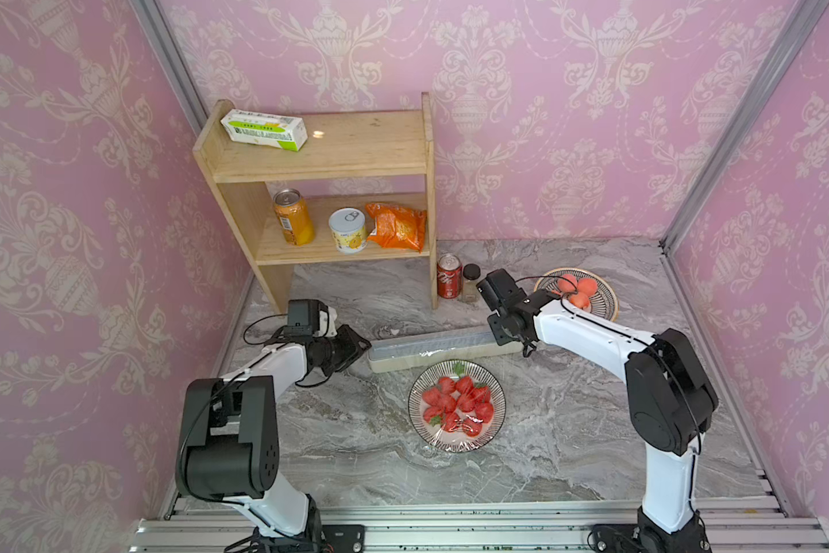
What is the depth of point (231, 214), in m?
0.804
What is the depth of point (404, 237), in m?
0.896
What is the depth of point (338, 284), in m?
1.145
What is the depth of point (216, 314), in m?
1.052
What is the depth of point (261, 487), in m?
0.466
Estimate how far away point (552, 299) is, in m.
0.688
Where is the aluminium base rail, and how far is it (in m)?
(550, 550), 0.766 m
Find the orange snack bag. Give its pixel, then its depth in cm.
(394, 227), 89.8 cm
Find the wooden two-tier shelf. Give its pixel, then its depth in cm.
(239, 172), 74.5 cm
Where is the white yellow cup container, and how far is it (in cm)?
(349, 228), 88.0 cm
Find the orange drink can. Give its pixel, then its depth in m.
(295, 214), 0.855 m
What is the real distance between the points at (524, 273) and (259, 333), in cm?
69.8
